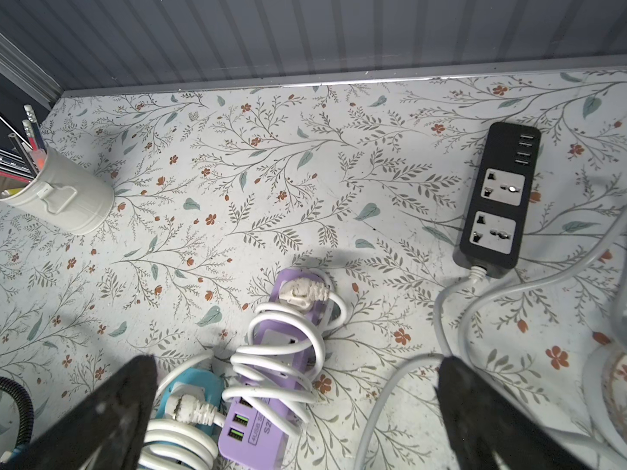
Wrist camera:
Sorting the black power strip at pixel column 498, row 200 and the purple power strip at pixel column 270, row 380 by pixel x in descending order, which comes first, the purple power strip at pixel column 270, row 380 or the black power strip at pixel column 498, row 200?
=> the black power strip
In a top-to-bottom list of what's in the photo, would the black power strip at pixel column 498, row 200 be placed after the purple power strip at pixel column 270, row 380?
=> no
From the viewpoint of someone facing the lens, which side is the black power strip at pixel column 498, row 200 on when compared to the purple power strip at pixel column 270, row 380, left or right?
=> left
